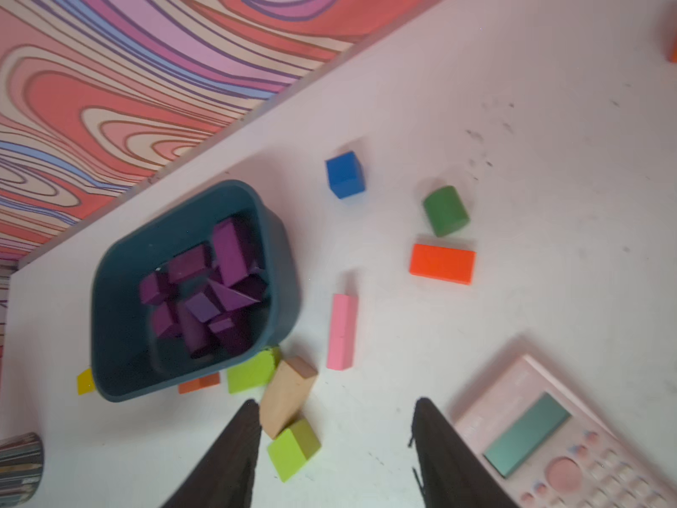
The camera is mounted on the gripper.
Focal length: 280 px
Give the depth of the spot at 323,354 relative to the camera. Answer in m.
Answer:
Looks like 0.283 m.
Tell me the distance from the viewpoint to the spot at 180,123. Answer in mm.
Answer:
Around 402 mm.
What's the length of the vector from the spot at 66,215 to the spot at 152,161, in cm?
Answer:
Straight line: 20.9 cm.
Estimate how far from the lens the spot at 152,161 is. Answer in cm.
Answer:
44.6 cm.
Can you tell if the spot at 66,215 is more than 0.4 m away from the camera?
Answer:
Yes.
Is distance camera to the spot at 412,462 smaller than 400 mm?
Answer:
Yes.
